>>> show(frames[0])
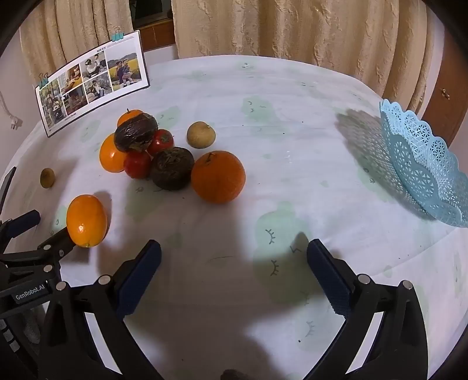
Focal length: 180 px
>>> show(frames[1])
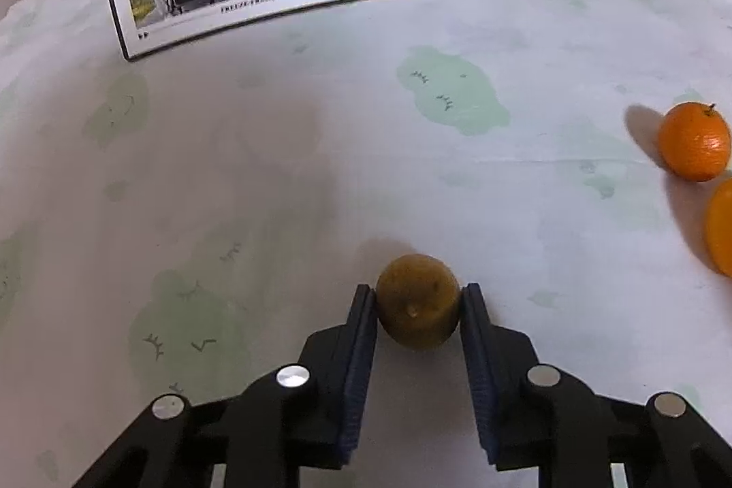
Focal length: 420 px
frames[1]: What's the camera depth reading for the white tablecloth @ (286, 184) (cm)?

Maybe 16.4 cm.

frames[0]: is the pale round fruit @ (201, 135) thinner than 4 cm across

yes

